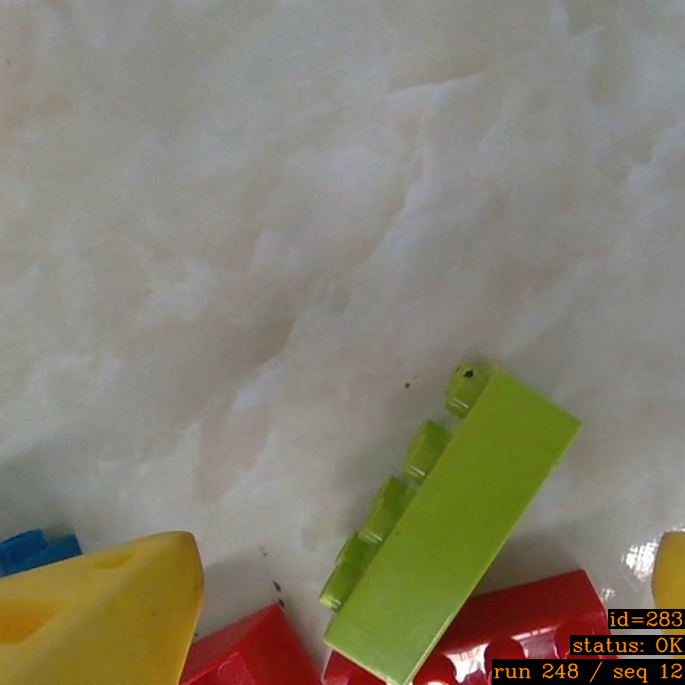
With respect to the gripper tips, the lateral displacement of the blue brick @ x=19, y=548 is 96 mm left.
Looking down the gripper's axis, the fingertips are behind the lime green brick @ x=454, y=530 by 13 mm.
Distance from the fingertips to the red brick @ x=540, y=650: 45 mm.
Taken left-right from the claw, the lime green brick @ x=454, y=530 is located 5 mm right.
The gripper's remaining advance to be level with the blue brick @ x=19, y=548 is 29 mm.
